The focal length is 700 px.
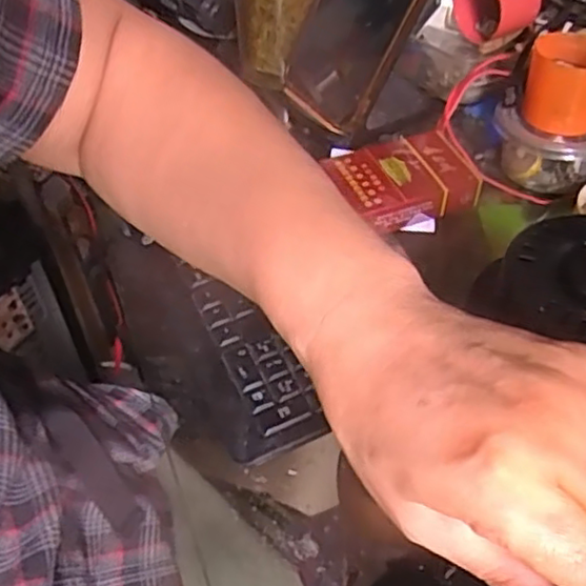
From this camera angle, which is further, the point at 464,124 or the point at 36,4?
the point at 464,124

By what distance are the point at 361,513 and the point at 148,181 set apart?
0.226m

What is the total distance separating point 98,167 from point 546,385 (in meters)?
0.262

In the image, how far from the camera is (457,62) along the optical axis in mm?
485

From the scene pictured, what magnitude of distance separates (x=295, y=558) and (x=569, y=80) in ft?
1.109

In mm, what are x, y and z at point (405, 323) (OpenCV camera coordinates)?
(43, 12, 259)

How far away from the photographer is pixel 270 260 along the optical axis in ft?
0.956

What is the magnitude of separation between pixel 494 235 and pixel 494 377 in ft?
0.933

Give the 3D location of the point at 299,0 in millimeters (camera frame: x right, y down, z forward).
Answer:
(6, -211, 515)

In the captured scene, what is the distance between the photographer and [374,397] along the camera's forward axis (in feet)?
0.796

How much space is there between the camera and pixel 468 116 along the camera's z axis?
1.610ft

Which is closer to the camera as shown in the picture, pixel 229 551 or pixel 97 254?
pixel 229 551

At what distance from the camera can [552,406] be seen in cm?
21.8

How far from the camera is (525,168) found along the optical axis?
459 mm

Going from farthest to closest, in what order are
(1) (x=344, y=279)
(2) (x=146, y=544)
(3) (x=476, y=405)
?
(2) (x=146, y=544) > (1) (x=344, y=279) > (3) (x=476, y=405)

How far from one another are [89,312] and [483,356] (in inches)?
41.38

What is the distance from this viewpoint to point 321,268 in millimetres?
281

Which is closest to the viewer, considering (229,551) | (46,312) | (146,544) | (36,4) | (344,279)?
(344,279)

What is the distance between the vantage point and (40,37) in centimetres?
32.4

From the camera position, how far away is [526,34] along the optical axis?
505 mm

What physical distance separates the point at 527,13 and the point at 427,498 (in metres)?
0.366

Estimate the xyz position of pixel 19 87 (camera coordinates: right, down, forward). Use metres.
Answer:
(-0.117, -0.088, 0.318)

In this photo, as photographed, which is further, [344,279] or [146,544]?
[146,544]
